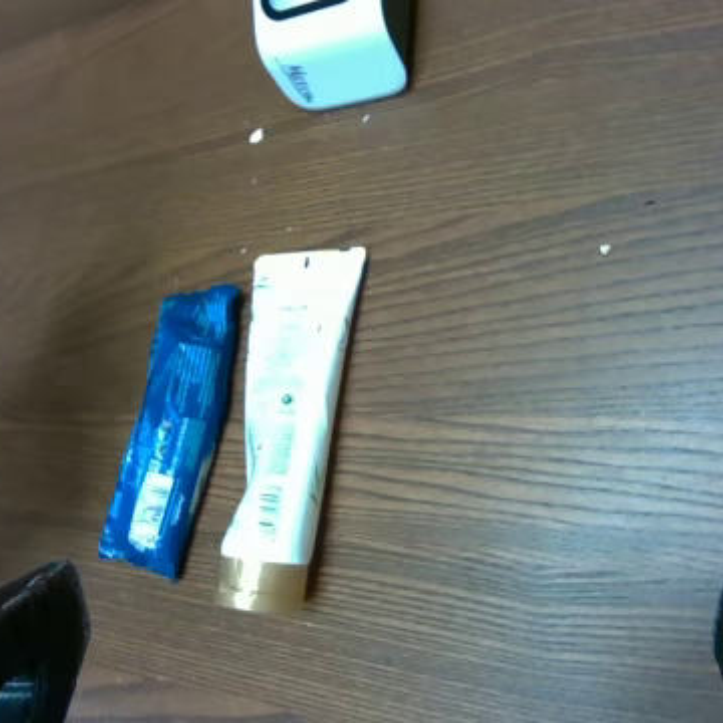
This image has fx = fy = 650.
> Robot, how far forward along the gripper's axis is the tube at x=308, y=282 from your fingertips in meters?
0.313 m
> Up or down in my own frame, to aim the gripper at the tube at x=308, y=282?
down
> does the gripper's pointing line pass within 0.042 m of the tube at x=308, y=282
no
